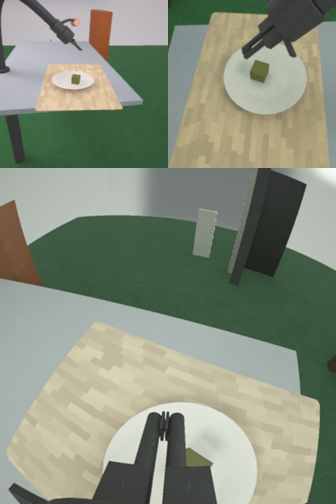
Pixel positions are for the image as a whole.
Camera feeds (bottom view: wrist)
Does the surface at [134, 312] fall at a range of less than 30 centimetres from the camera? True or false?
False.
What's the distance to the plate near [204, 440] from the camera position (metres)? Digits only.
0.273
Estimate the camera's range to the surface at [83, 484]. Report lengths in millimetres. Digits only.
212
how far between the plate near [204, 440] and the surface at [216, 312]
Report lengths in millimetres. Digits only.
1580
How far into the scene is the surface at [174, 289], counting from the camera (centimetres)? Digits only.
193.9
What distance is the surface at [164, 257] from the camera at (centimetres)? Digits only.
242.8
